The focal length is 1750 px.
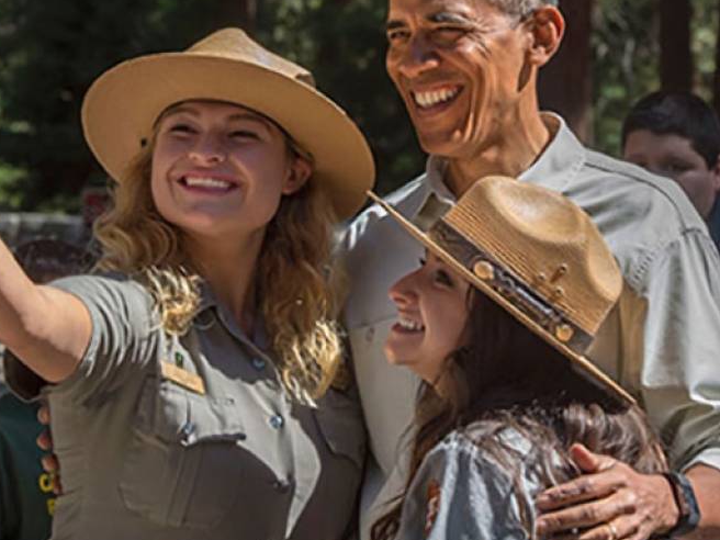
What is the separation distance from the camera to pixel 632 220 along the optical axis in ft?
10.4

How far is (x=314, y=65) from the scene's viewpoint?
2297 cm

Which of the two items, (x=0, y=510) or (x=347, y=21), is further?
(x=347, y=21)

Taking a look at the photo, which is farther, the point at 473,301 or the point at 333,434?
the point at 333,434

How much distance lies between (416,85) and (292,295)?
1.61ft

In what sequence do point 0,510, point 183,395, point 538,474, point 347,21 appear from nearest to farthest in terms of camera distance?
point 538,474, point 183,395, point 0,510, point 347,21

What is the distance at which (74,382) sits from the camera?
2951 millimetres

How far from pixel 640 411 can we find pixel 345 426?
73 cm

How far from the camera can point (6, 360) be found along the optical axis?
341cm

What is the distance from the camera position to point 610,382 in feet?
9.23

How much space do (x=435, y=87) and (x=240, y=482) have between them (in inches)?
33.4

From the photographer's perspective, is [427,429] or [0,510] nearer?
[427,429]

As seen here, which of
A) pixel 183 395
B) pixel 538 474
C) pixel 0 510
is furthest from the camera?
pixel 0 510

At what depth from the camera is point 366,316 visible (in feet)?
11.5

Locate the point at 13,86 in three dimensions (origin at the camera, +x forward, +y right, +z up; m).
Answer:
(27.22, -5.41, 2.87)

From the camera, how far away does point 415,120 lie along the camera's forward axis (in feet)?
11.3

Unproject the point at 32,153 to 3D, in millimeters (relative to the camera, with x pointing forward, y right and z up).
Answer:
(27016, -5079, 1813)

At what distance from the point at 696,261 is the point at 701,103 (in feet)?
8.59

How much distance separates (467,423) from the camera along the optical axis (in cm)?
273

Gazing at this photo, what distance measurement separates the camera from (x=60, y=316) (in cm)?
283

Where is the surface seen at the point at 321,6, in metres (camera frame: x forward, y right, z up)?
(23.51, -0.52, 3.55)

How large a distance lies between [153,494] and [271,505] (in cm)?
25

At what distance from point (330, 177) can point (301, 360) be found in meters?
0.47
